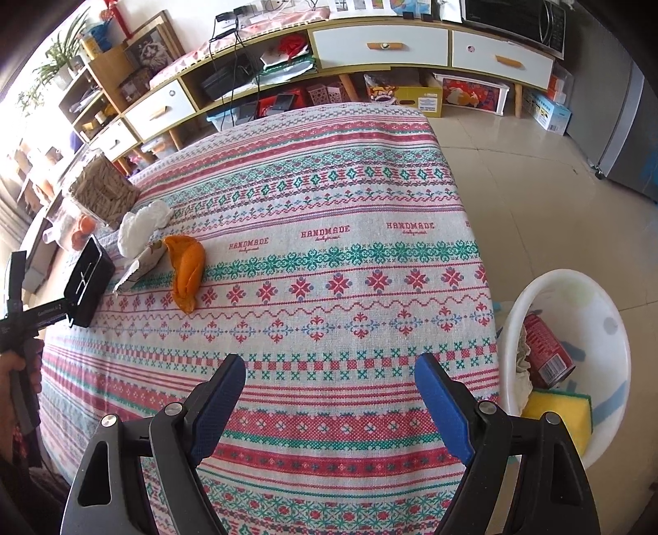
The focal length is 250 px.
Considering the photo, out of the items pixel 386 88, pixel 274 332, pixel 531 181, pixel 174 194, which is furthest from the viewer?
pixel 386 88

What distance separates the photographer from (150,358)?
0.191 m

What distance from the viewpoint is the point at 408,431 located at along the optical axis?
136 millimetres

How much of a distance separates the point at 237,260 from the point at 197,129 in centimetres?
137.0

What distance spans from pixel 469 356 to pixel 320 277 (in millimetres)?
122

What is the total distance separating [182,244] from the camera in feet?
0.677

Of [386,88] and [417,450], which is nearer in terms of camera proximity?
[417,450]

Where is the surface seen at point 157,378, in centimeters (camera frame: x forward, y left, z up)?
(18.0, 15.7, -8.1)

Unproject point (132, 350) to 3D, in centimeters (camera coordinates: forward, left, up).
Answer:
(19.8, 20.6, -6.3)

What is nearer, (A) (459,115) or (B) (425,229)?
(B) (425,229)

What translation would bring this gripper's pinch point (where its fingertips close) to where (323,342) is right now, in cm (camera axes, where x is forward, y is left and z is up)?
(3.9, 0.6, 0.1)

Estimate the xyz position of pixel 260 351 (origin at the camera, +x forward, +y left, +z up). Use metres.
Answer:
(0.174, 0.050, -0.044)

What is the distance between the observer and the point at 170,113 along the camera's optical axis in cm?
74.8

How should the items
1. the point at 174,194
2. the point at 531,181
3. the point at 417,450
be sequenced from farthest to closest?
the point at 531,181, the point at 174,194, the point at 417,450

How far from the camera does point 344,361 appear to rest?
160mm

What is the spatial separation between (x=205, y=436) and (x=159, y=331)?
0.181 meters

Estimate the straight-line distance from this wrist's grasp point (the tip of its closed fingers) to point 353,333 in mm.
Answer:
40

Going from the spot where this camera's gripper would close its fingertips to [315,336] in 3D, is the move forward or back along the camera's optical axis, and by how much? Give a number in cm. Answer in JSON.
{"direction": "forward", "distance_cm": 4.1}

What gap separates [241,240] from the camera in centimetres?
22.1

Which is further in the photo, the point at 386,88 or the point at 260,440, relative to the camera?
the point at 386,88

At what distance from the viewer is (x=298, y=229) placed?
0.211 metres

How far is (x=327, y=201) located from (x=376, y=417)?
178mm

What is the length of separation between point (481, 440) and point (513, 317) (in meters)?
0.140

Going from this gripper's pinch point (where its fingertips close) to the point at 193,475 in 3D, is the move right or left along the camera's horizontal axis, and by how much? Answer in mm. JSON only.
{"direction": "left", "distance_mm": 36}

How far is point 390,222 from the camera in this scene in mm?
198

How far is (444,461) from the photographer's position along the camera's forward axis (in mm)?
123

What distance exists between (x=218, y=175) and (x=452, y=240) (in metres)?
0.277
